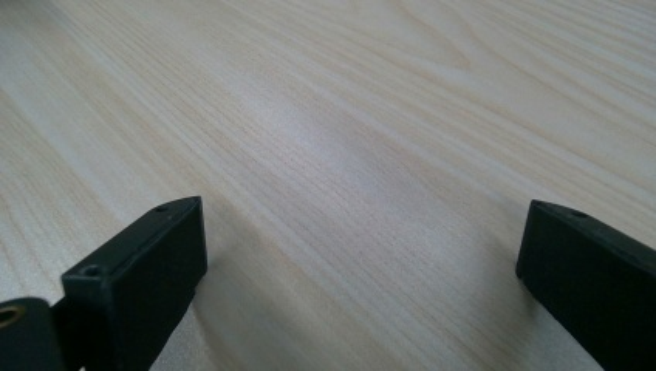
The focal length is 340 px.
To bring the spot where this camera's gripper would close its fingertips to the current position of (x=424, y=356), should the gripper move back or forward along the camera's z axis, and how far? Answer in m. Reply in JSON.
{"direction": "back", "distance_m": 0.023}

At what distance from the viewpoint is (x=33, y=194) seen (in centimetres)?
11.1

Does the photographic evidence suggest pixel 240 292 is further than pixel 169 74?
No

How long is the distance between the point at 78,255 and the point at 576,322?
5.15 inches

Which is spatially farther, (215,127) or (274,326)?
(215,127)

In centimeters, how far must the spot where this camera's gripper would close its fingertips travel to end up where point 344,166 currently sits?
1.4

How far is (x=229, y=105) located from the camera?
127 mm

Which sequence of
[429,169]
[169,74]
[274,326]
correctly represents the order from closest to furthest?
[274,326], [429,169], [169,74]

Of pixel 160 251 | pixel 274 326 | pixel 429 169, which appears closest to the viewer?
pixel 160 251

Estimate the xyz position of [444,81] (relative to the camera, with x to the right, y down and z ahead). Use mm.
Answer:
(46, -41, 133)

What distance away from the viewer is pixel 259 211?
0.108 metres

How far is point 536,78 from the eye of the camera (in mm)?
133

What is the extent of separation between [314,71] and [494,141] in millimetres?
73

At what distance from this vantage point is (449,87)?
0.431ft

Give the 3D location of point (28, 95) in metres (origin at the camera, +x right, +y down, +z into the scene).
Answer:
(-0.117, -0.035, 0.131)

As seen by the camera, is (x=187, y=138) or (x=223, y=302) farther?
(x=187, y=138)

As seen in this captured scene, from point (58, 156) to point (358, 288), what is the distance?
11.3cm

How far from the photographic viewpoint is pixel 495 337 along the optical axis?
0.091 meters

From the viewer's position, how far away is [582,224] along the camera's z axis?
67 millimetres

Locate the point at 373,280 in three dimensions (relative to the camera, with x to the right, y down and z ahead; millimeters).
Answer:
(13, 28, 98)

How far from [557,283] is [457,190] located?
0.145 feet

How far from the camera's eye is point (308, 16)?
150 mm

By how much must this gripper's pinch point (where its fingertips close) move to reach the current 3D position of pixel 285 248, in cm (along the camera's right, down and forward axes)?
(-2.2, 1.3, -1.0)

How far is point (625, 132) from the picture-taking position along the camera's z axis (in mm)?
122

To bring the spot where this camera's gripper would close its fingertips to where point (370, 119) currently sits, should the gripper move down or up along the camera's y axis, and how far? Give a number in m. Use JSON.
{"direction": "up", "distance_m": 0.031}
